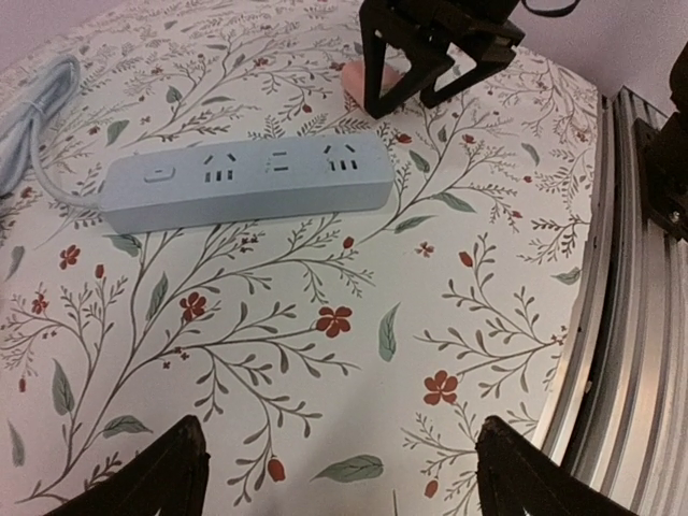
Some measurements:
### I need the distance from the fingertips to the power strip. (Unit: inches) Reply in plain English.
5.7 inches.

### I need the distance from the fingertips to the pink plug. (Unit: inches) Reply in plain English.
10.5 inches.

